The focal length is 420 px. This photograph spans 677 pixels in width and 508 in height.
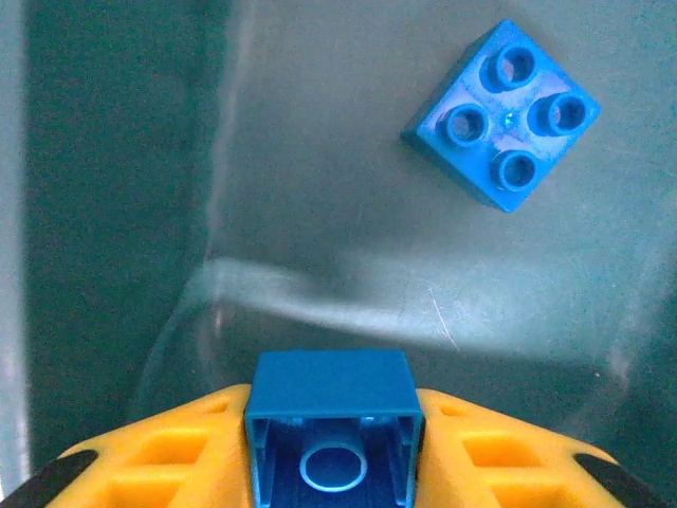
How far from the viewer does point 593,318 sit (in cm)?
13.1

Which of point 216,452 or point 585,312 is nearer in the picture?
point 216,452

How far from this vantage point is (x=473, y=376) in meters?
0.135

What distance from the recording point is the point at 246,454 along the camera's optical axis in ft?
0.256

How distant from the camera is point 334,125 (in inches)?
4.54

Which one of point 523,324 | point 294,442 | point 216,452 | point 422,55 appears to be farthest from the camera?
point 523,324

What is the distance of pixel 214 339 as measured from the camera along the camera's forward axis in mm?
126

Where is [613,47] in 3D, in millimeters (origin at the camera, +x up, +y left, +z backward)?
(57, -76, -111)

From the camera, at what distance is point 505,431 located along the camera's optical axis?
0.070 metres

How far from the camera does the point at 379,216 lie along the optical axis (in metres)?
0.122

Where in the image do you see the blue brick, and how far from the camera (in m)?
[333, 423], 0.082 m

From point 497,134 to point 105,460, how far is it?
0.100 metres

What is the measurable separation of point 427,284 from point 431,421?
59 millimetres

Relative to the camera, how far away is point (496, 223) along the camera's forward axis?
12.3 centimetres

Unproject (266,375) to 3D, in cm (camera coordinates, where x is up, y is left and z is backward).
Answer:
(-2.3, 1.3, -8.3)

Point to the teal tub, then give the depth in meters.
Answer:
(317,212), 0.121 meters

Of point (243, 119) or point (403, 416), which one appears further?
point (243, 119)

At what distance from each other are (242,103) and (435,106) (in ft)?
0.168

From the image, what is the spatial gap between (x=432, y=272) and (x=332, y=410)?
0.065 metres
